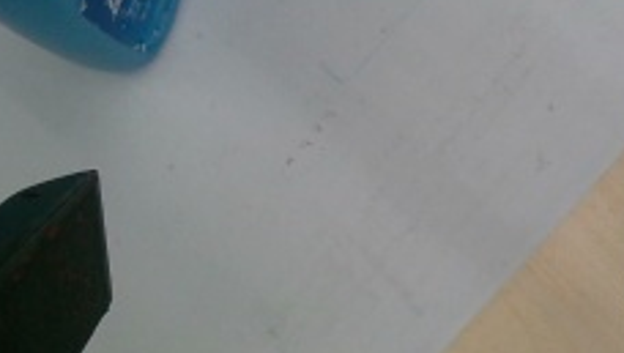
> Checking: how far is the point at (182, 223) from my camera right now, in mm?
289mm.
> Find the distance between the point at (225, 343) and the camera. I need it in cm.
28.9cm.
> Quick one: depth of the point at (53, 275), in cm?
7.7cm.
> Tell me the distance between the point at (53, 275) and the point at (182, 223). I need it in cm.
21.4cm.
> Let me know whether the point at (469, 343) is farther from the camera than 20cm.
Yep.
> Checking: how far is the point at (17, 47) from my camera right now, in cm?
28.9cm.
